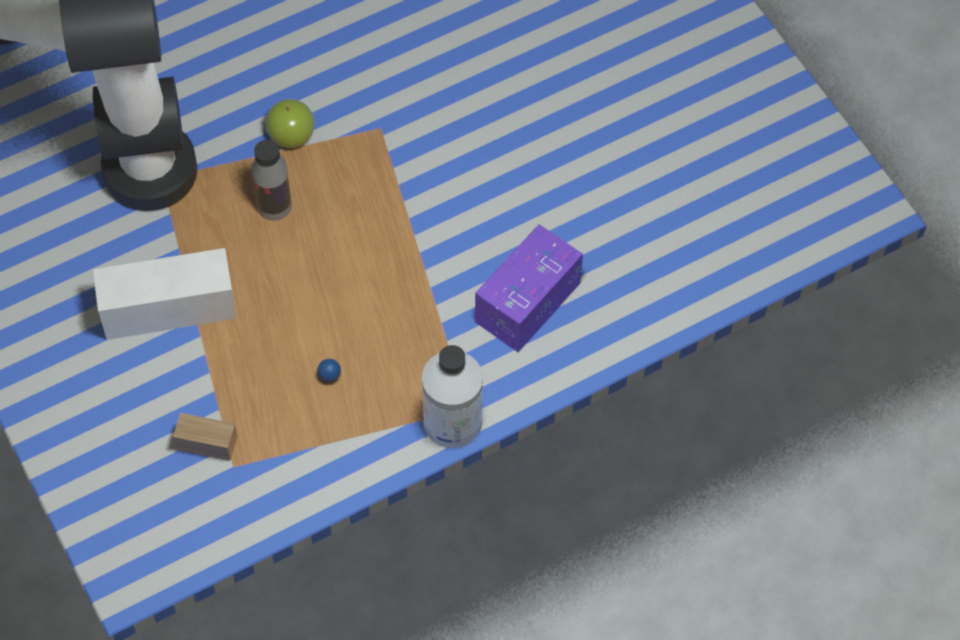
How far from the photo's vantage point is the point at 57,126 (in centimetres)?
278.3

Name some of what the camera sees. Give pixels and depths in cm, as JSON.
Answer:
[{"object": "block", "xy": [164, 294], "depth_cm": 258.4}, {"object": "box", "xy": [528, 288], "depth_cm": 258.9}]

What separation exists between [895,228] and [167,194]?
0.90 m

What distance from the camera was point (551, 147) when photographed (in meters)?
2.77

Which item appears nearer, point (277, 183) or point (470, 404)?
point (470, 404)

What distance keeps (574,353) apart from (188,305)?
463 mm

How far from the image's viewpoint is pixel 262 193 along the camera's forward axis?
266.6 cm

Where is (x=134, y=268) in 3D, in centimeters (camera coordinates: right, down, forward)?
(-40.9, -6.1, 260.0)

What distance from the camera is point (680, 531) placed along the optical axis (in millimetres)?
3237

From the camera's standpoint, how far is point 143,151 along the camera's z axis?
8.632 ft

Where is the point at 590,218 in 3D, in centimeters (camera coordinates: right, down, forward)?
(13.7, -12.6, 272.2)

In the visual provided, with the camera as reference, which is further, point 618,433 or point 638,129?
point 618,433

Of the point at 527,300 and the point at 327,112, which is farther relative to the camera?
the point at 327,112

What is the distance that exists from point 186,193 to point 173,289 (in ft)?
0.61

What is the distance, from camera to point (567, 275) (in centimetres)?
261.2

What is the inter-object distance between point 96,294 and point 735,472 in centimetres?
111.8

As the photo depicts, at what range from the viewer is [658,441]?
10.851 feet

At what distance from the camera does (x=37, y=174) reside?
2748mm
